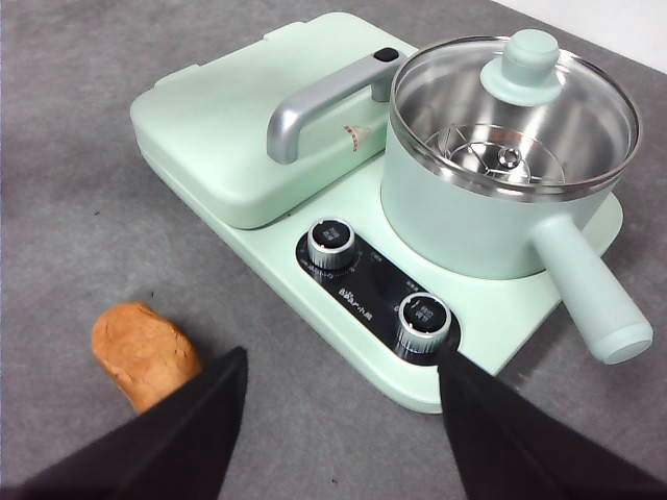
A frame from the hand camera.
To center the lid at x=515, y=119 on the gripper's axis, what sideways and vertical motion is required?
right by 12.2 cm, up by 3.7 cm

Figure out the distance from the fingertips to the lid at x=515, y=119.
27.2 cm

